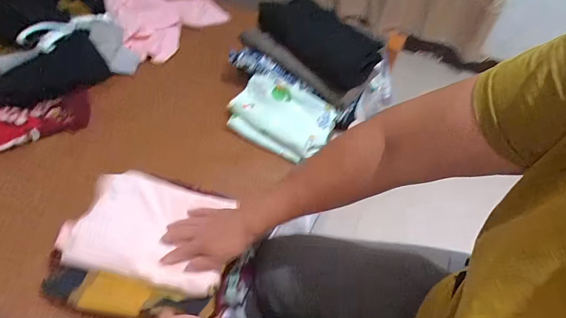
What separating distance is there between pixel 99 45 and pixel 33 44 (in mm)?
143

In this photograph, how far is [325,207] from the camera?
40.2 cm

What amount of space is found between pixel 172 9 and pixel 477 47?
154.0 cm

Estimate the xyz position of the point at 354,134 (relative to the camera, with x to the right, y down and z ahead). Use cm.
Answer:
(7.9, -2.7, 35.6)

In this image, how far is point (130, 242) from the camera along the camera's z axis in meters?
0.500

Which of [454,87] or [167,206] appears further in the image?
[167,206]

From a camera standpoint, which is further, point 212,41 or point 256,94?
point 212,41

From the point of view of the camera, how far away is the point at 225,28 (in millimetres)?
1032

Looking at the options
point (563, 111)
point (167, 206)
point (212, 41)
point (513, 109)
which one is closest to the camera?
point (563, 111)

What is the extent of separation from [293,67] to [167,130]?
35.2cm

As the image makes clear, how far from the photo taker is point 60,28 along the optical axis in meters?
0.822

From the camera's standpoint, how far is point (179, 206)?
0.534 metres

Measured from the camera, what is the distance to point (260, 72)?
2.544 ft

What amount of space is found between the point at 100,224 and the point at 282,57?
1.753 feet

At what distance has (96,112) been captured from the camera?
72.8 centimetres

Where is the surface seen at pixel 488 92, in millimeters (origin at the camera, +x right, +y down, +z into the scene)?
(166, -54, 259)

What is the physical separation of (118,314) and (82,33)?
29.25 inches

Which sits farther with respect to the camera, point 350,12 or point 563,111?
point 350,12

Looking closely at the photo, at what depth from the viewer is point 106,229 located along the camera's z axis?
19.86 inches

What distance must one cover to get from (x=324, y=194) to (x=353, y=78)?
1.035 meters

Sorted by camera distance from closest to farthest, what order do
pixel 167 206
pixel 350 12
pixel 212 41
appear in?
pixel 167 206 → pixel 212 41 → pixel 350 12

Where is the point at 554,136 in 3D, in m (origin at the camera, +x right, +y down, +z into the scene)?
(0.192, -0.016, 0.226)

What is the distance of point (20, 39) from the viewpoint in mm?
764
